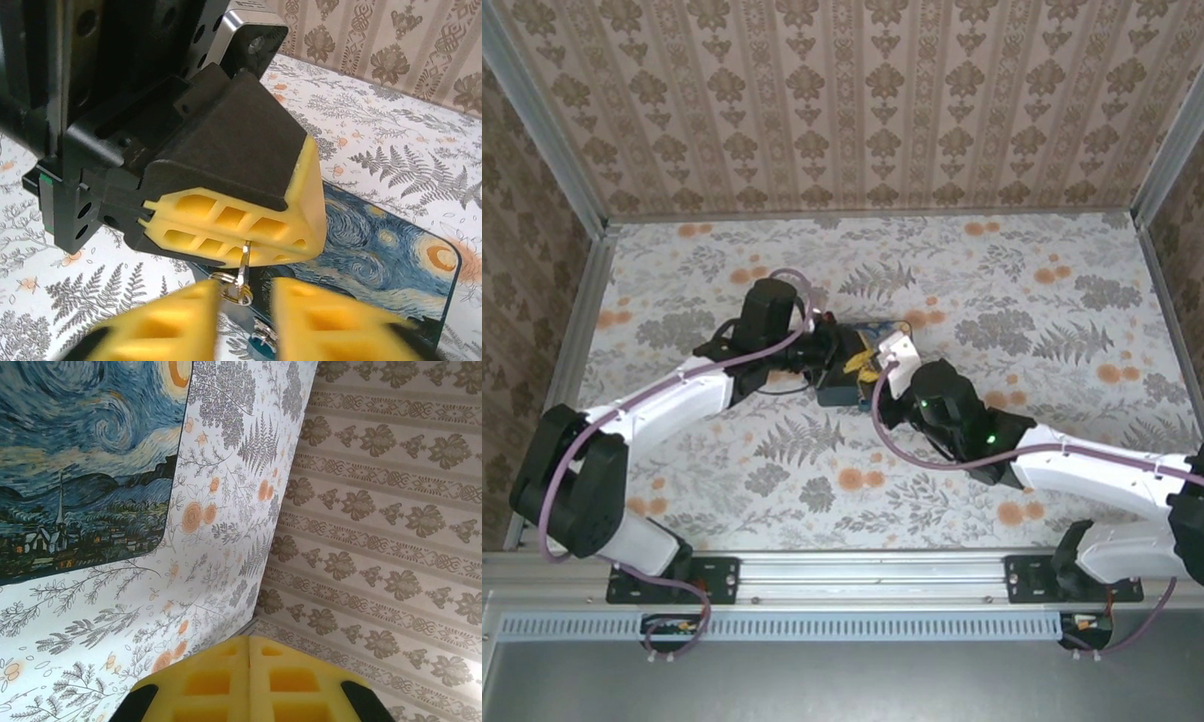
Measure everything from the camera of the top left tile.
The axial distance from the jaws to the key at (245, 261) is 1 cm.
